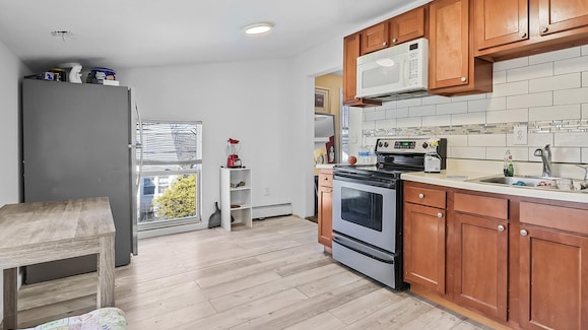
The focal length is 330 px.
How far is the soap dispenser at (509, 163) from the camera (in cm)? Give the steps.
Endpoints: (508, 149), (508, 177)
Real span ~ 19.8 cm
Span in the image = 177 - 149 = 28 px
Distance = focal length * real span / span in the image = 330 * 19.8 / 28 = 233.4 cm
